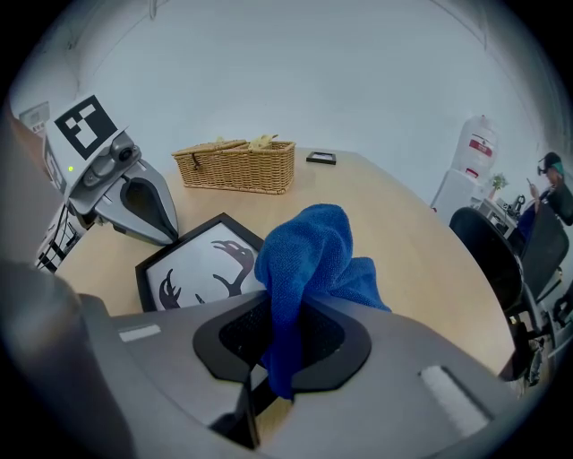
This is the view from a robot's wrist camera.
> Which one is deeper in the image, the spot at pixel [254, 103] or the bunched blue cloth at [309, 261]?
The spot at pixel [254, 103], by depth.
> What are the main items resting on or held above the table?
A wicker basket, a framed picture, a cloth and a small dark object
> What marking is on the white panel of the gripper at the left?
It has a black and white square marker pattern, like a fiducial tag.
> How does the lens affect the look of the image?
Wide fisheye distortion with dark corners
